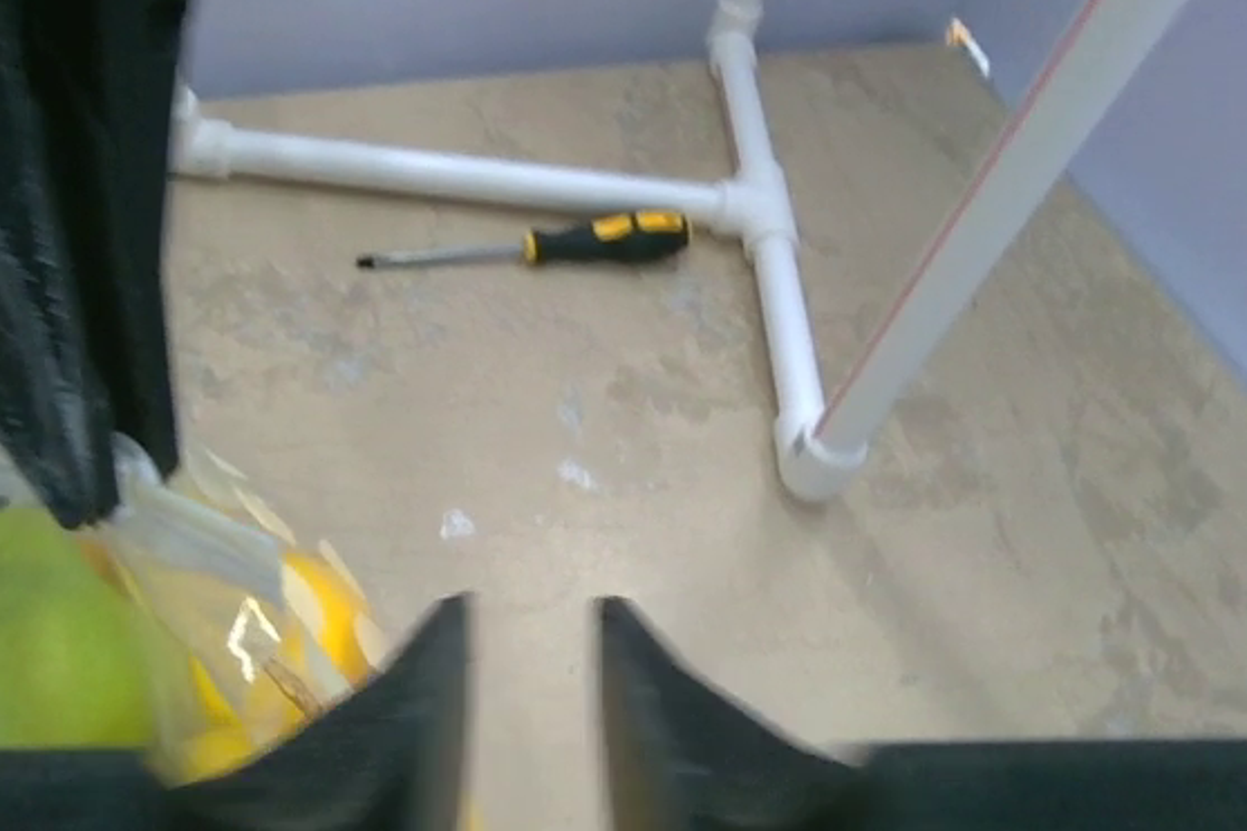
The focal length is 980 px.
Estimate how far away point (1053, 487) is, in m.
0.556
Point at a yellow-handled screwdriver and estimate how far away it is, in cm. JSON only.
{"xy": [630, 238], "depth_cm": 57.9}
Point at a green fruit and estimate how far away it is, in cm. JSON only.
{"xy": [3, 668], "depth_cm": 23.9}
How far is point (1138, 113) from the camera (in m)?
0.699
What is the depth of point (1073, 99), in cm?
31.4
